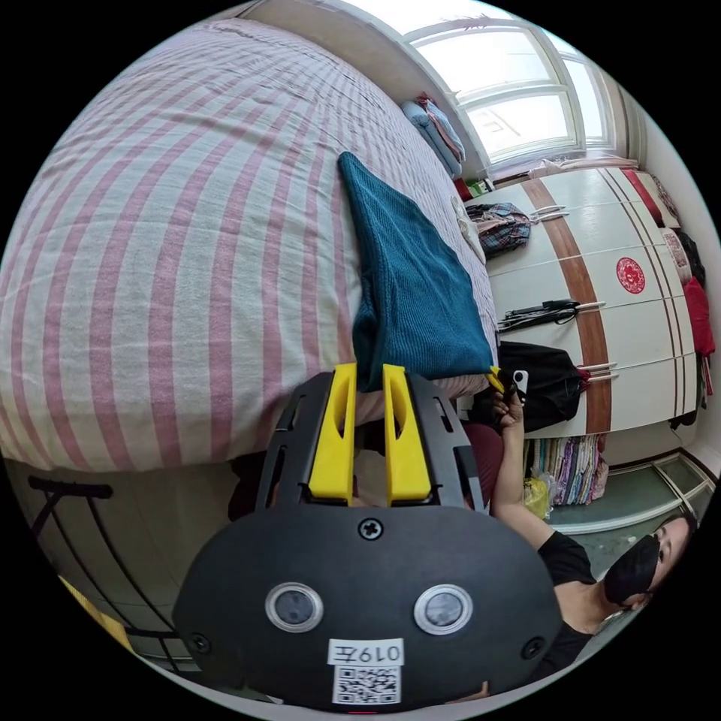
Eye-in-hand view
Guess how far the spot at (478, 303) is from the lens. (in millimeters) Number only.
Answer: 997
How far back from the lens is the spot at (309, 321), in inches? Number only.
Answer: 9.1
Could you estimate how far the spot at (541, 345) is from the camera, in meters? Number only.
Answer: 1.785
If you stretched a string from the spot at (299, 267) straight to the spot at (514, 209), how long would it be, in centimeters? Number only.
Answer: 315.5
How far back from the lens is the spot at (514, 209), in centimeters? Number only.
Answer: 183.4
